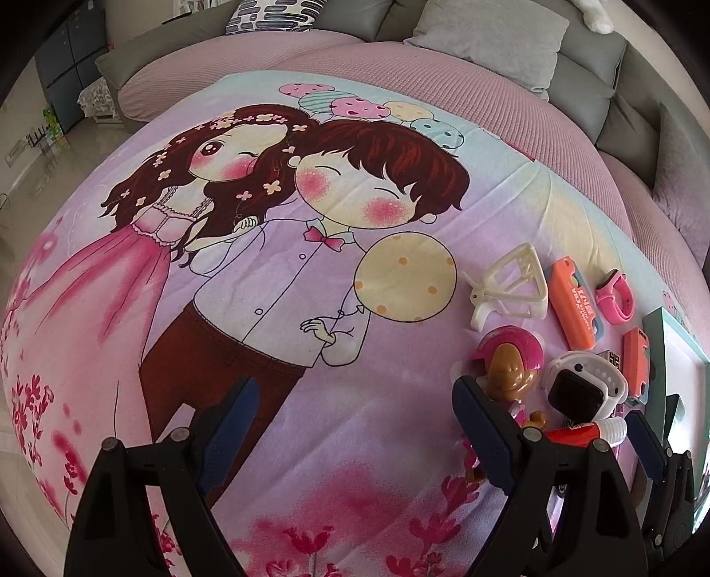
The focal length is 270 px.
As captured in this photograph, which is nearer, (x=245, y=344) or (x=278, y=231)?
(x=245, y=344)

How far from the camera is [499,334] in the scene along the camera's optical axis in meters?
0.126

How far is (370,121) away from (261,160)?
0.115m

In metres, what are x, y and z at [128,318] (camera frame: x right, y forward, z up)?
(-0.142, 0.128, -0.008)

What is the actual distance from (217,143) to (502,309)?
0.264 metres

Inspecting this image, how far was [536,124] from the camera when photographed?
31.5cm

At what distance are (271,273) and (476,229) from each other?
0.145 m

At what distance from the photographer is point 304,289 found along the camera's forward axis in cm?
15.3

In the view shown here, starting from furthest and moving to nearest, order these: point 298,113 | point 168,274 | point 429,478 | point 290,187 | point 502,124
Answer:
point 502,124
point 298,113
point 290,187
point 168,274
point 429,478

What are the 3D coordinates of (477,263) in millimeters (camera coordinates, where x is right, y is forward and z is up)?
(84, 169, 28)

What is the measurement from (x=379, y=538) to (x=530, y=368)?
0.114 m

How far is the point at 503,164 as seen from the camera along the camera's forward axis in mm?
224

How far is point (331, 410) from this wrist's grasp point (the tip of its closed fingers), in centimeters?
2.0

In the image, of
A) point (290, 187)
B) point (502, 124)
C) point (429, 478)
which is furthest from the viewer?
point (502, 124)

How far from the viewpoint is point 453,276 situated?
16.5 centimetres

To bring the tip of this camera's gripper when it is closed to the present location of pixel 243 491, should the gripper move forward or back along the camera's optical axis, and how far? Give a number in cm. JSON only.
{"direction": "back", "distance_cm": 2.7}

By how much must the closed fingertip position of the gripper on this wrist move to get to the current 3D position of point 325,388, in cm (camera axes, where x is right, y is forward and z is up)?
(-1.4, 0.0, -0.6)

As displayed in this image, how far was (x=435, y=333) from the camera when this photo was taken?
15.0 cm

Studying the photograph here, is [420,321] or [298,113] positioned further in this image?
[298,113]

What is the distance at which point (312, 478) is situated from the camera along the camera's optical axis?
0.365ft

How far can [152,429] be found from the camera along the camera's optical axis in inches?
4.24

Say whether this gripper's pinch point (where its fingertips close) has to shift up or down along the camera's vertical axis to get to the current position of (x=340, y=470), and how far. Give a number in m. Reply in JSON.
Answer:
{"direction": "down", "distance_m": 0.044}

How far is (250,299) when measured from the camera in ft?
0.481

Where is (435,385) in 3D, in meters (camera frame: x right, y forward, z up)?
(0.044, 0.137, -0.043)

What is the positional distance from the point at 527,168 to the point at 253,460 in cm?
35.3

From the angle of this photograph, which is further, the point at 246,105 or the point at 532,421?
the point at 246,105

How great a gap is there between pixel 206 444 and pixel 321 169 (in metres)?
0.188
